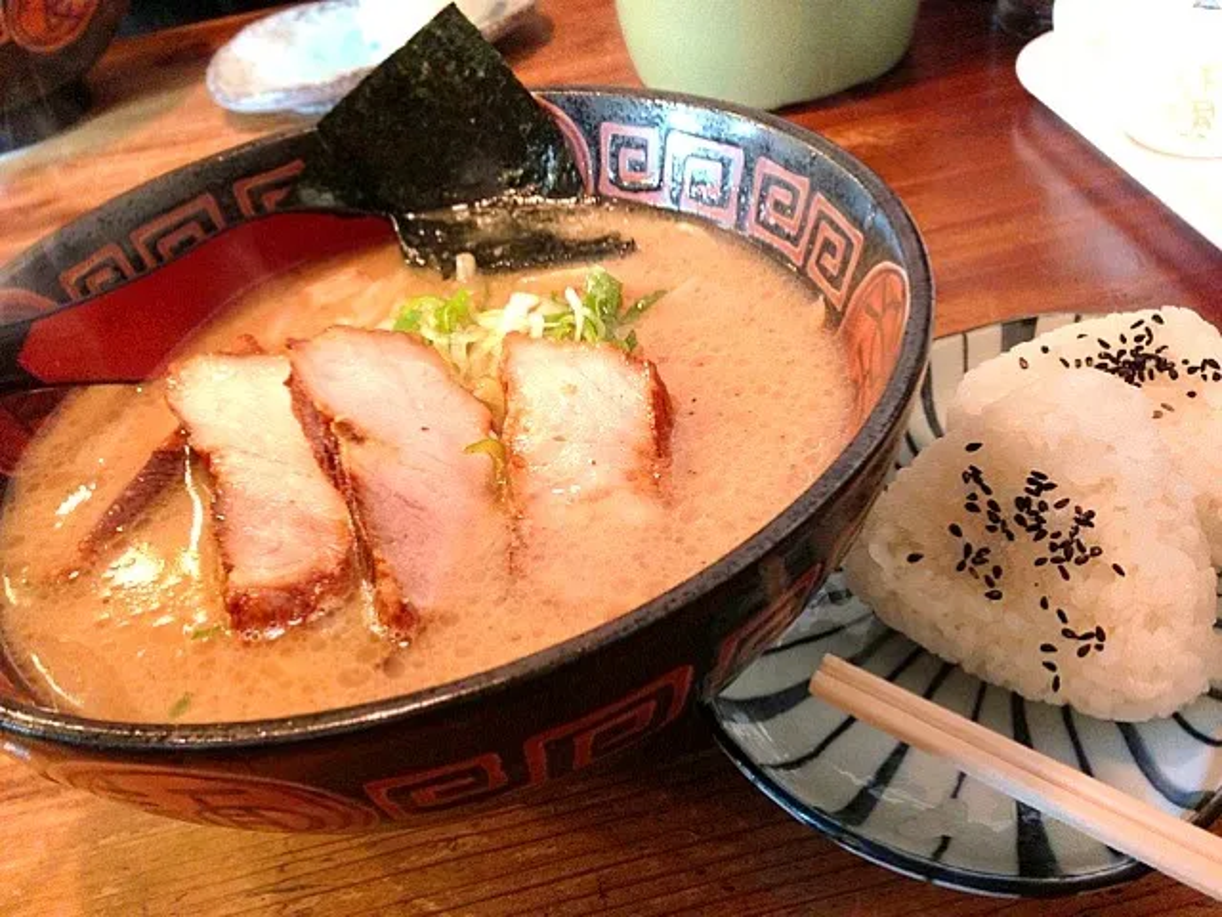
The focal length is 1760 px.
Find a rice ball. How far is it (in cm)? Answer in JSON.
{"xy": [1051, 553], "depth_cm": 35.7}
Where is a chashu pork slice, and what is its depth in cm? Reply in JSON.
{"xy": [405, 469], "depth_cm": 35.8}
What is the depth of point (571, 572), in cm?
33.8
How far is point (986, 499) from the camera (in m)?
0.368
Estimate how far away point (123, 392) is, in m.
0.416
